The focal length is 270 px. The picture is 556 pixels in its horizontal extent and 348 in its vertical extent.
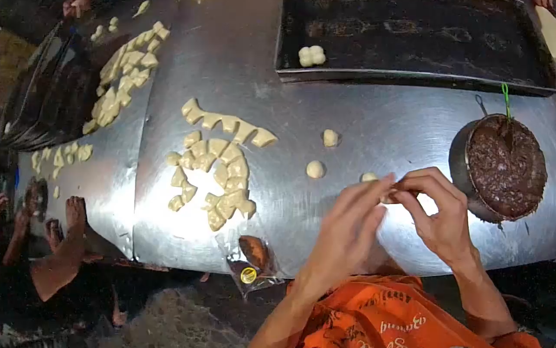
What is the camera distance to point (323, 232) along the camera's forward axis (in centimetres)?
31.0

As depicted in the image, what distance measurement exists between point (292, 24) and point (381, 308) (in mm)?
692

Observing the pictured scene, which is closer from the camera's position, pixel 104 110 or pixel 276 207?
pixel 276 207

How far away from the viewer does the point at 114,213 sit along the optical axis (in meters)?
0.69

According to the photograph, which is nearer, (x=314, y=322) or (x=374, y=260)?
(x=314, y=322)

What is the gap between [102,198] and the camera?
71.3 cm

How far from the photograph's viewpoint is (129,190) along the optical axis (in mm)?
685

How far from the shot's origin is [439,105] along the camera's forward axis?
541 millimetres

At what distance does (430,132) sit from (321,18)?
422 millimetres

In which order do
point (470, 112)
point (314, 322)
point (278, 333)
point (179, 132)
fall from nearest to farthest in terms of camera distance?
point (278, 333), point (314, 322), point (470, 112), point (179, 132)

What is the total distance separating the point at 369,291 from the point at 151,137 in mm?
667

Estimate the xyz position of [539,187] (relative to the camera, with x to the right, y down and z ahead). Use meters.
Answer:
(0.606, 0.019, 0.397)

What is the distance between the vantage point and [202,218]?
0.60 metres

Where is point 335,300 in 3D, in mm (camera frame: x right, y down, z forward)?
(92, 212, 403)

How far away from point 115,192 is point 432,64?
0.95 meters

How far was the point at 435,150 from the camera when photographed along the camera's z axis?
52.1 cm

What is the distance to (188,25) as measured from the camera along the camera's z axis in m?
0.76

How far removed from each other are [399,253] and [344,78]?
42.3cm

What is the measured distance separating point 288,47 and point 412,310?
640 mm

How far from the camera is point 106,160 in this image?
2.412 ft

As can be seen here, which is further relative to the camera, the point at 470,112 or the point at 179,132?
the point at 179,132

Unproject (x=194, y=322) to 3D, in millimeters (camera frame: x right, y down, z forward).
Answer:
(-562, 910, 1441)

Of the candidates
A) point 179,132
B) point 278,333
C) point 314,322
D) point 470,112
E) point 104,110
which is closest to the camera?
point 278,333
